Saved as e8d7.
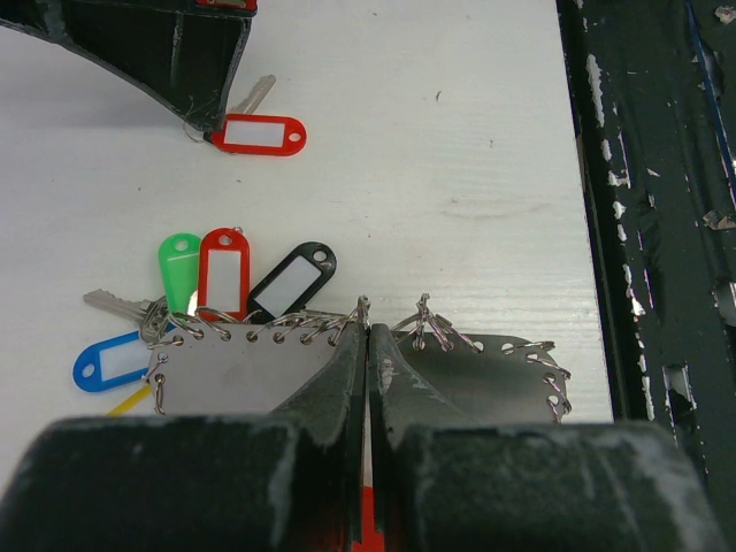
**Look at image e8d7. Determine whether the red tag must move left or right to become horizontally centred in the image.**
right

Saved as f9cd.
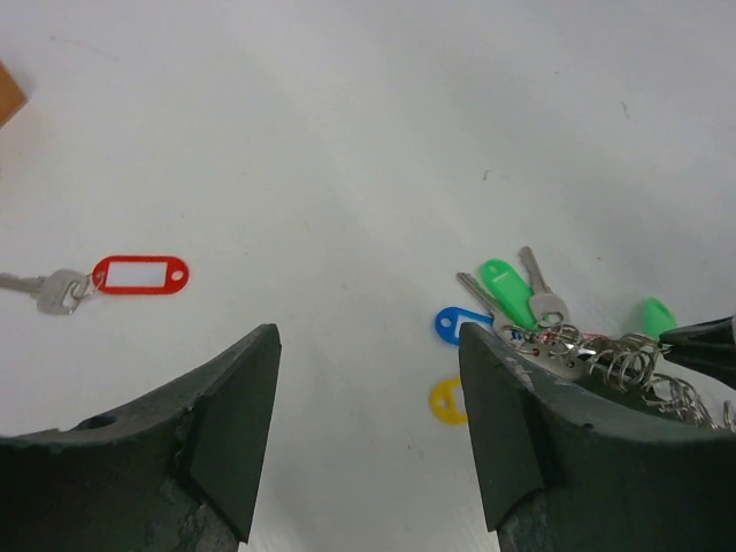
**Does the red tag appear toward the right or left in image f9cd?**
left

